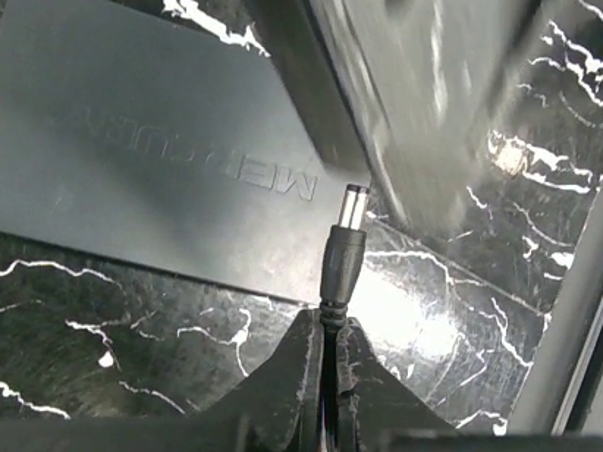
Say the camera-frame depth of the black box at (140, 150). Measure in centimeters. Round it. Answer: 23 centimeters
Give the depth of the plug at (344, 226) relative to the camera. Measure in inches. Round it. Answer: 5 inches
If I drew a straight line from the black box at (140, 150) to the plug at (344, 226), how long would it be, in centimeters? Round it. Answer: 13 centimeters
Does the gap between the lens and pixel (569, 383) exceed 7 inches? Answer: yes
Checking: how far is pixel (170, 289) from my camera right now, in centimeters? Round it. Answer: 26 centimeters
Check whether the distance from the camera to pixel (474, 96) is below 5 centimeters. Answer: no
